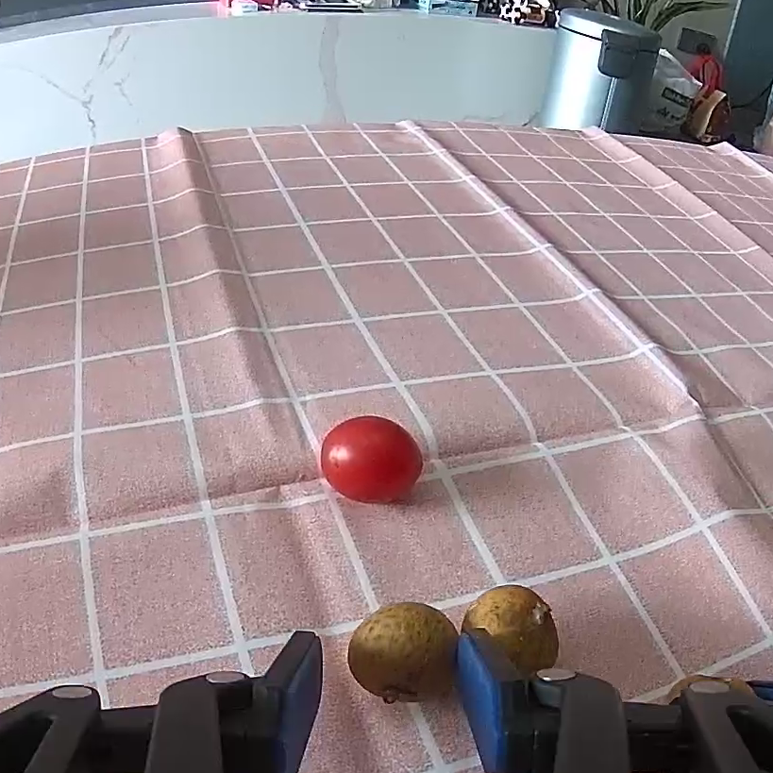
How wide does the hand have to open to take the red tomato?
Best guess: 3.1 cm.
Nearer to camera: the tabletop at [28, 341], or the red tomato?
the red tomato
